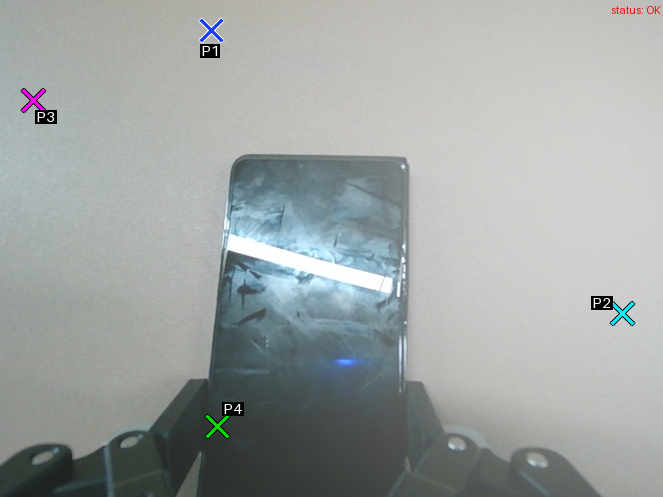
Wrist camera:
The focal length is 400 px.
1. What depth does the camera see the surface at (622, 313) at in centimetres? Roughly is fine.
15 centimeters
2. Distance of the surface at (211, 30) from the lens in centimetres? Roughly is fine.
19 centimeters
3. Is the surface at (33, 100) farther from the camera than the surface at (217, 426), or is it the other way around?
the surface at (33, 100)
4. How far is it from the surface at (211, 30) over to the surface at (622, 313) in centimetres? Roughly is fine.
22 centimeters
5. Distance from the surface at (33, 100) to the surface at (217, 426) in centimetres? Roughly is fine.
17 centimeters
